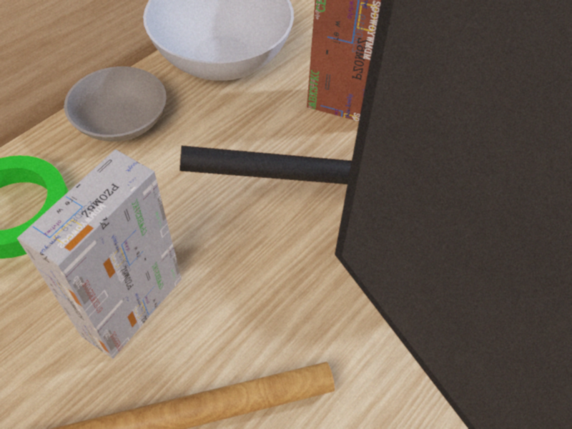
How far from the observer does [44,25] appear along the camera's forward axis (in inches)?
36.38

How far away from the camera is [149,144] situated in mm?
639

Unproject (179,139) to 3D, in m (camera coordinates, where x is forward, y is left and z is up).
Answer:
(0.645, 0.118, 0.084)

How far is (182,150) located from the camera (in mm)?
470

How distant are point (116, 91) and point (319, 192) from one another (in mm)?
269

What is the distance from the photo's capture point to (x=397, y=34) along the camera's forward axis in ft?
0.873

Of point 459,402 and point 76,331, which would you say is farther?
point 76,331

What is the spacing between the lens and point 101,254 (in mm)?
404

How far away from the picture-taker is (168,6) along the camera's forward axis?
71.4 centimetres

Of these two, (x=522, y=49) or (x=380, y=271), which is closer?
(x=522, y=49)

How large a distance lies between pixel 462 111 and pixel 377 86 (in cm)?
6.1

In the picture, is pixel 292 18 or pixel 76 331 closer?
pixel 76 331

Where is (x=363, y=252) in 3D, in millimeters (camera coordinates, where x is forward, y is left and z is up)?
(401, -54, -26)

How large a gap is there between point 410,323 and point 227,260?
22.3cm

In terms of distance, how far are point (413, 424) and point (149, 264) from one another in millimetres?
252

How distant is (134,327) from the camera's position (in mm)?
504

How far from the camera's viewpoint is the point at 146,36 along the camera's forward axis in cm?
110.7
